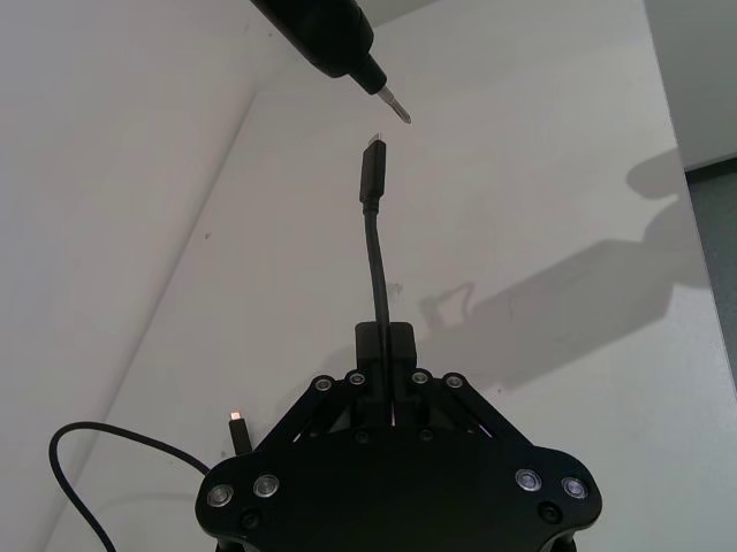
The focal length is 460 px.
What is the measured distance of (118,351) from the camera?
1.633ft

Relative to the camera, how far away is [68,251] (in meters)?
0.466

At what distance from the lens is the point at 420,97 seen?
0.557m

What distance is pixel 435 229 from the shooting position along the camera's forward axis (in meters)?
0.389

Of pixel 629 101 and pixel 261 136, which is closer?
pixel 629 101

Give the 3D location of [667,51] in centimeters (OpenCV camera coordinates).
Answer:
(62.4, -45.9, 94.4)

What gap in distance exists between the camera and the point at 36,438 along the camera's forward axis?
40.0 centimetres

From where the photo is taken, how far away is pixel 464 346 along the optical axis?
0.303 m

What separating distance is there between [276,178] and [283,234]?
0.364 feet

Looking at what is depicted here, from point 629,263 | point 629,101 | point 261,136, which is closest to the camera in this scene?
point 629,263

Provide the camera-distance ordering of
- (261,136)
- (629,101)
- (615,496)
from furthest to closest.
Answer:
1. (261,136)
2. (629,101)
3. (615,496)

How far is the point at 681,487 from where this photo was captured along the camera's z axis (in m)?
0.212

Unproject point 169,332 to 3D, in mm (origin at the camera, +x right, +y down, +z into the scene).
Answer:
(-195, 62, 439)

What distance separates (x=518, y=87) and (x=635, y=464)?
15.84 inches

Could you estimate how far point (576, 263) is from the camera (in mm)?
316

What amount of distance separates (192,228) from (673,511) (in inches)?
22.58

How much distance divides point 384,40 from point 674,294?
0.611 m

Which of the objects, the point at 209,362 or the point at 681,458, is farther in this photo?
the point at 209,362

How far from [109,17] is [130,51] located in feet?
0.130

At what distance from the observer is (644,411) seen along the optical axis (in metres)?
0.239

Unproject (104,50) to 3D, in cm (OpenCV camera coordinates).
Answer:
(-31.4, -25.9, 52.9)

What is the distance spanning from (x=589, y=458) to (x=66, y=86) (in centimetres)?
58.5

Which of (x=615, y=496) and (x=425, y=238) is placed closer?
(x=615, y=496)
